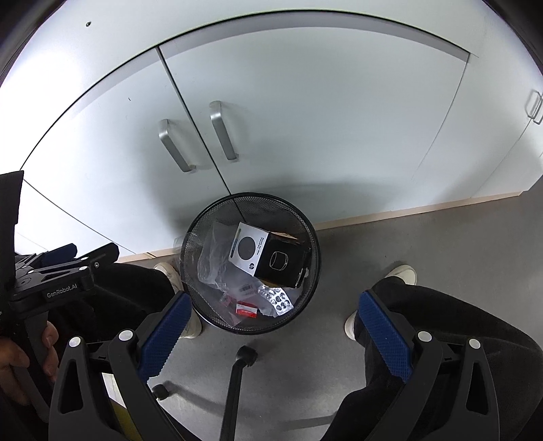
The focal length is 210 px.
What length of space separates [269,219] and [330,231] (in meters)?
0.272

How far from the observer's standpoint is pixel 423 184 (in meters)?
0.468

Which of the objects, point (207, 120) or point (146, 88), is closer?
point (146, 88)

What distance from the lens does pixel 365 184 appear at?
44.2 centimetres

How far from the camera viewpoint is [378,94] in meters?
0.214

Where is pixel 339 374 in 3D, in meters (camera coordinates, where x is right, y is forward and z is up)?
(0.200, 0.505, -0.427)

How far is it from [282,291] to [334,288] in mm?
251

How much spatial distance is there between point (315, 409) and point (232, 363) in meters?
0.308

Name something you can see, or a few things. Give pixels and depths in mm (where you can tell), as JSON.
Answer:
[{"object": "blister pack", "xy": [276, 298], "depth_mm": 432}, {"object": "red wrapper", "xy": [246, 309], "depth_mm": 440}, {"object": "black wire-mesh bin", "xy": [306, 233]}, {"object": "caster", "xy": [245, 356], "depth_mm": 526}]

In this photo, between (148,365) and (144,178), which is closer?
(148,365)

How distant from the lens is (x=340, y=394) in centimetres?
48.0

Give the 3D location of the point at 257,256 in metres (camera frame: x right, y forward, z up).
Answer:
(-0.031, 0.382, -0.043)

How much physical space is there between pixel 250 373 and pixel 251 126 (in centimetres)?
64.3

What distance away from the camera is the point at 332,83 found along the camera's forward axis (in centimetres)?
20.3

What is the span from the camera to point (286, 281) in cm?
38.3

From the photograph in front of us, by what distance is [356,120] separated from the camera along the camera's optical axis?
26.6cm

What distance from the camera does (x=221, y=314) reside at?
0.363 meters

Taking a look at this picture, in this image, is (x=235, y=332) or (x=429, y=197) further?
(x=429, y=197)
